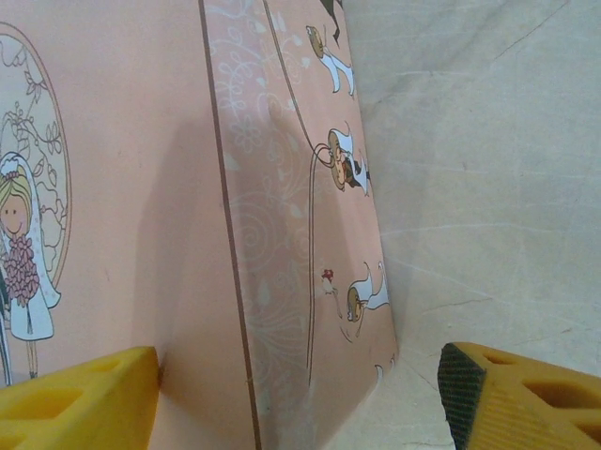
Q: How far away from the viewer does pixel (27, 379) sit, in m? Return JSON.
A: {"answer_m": 0.135}
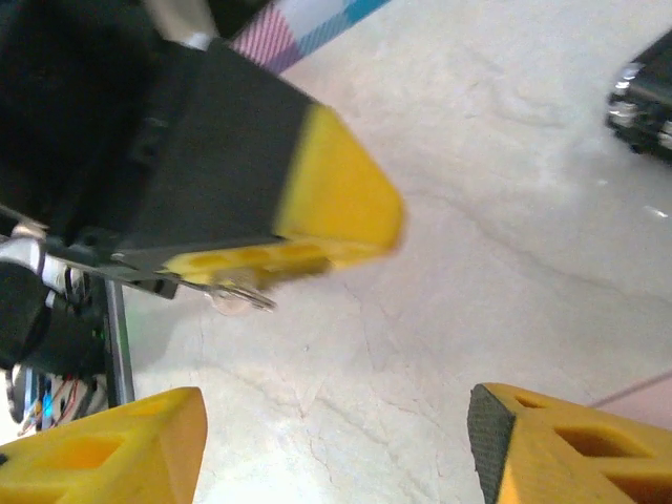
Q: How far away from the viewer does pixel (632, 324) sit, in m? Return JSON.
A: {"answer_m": 0.266}
